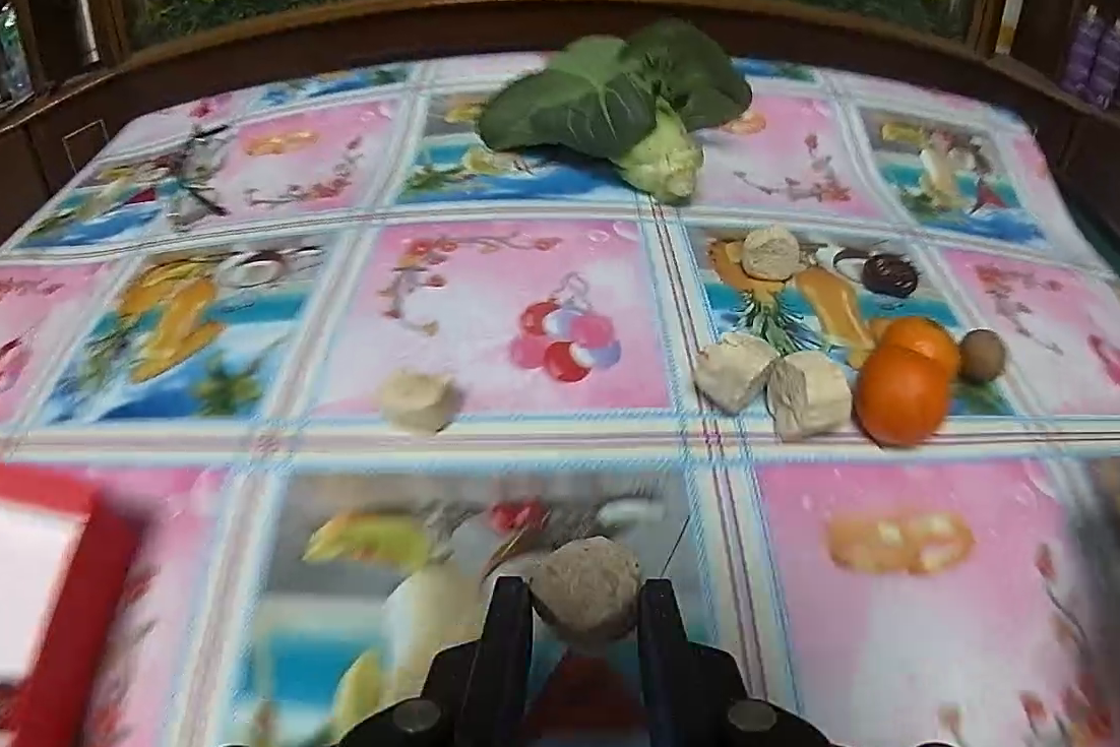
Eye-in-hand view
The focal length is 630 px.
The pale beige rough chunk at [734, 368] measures 21 millimeters across.
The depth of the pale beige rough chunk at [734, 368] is 179 millimeters.
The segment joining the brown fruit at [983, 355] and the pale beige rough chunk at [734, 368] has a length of 109 millimeters.
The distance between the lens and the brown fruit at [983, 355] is 200 millimeters.
